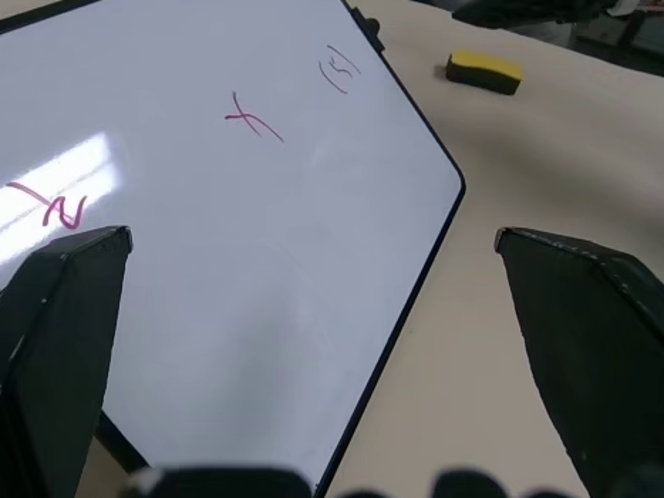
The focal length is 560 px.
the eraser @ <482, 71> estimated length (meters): 0.07
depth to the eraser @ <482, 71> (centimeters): 54
